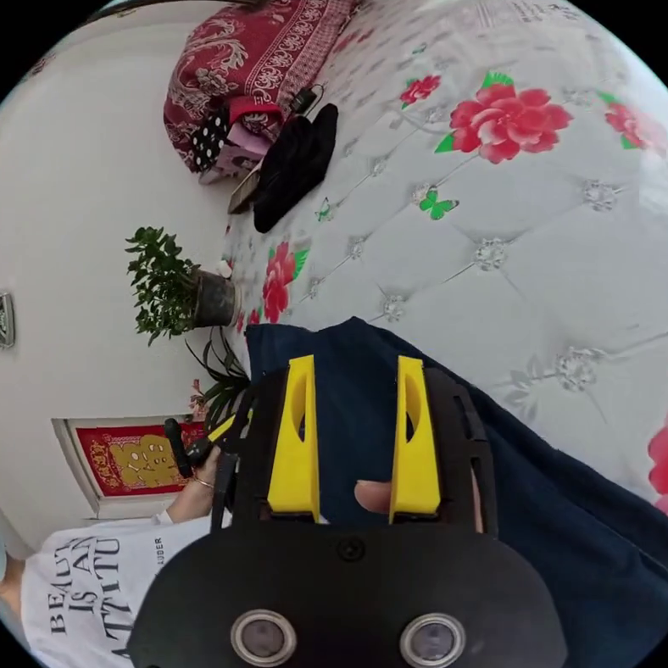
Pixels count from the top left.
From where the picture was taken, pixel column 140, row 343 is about 126 centimetres away.
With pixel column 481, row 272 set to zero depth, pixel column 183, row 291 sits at 75 centimetres.
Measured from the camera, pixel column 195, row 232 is 134 centimetres away.
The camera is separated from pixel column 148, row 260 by 82 centimetres.
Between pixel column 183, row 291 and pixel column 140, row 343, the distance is 67 centimetres.
